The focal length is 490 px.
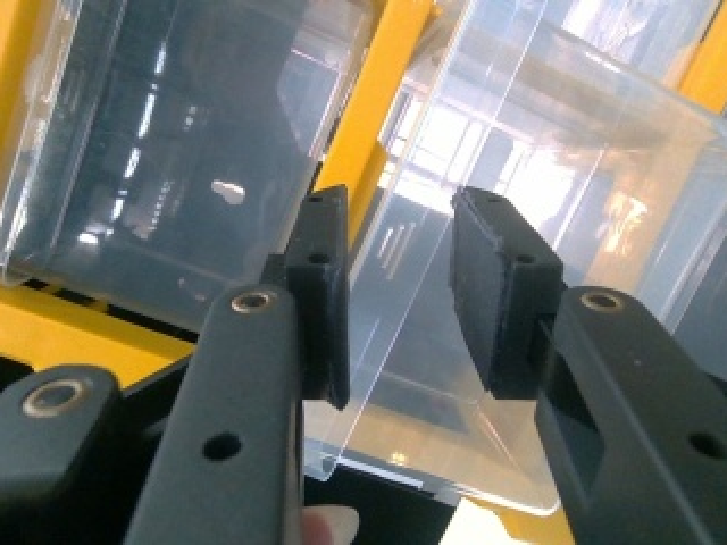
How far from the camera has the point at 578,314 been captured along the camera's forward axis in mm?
76

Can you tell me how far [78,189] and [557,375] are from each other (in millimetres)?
143

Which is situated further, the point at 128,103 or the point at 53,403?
the point at 128,103

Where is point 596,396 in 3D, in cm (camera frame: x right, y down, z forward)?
(3.1, 1.7, 6.5)

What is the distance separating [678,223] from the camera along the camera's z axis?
0.111m

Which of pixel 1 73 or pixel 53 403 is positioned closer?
pixel 53 403

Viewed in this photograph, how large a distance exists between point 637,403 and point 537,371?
0.029m

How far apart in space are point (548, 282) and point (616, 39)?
10.7 centimetres

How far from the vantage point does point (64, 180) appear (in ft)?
0.477

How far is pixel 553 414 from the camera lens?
0.080m

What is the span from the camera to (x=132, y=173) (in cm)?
15.2

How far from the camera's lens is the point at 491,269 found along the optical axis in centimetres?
9.0

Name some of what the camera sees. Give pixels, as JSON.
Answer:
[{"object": "clear plastic drawer", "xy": [623, 196]}]

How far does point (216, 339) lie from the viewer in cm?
6.9

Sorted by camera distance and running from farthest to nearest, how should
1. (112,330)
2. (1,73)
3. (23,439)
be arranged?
1. (112,330)
2. (1,73)
3. (23,439)

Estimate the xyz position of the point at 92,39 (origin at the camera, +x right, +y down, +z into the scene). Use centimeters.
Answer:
(-7.6, -6.5, 13.7)

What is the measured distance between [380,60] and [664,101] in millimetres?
72

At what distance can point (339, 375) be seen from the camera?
0.292 ft
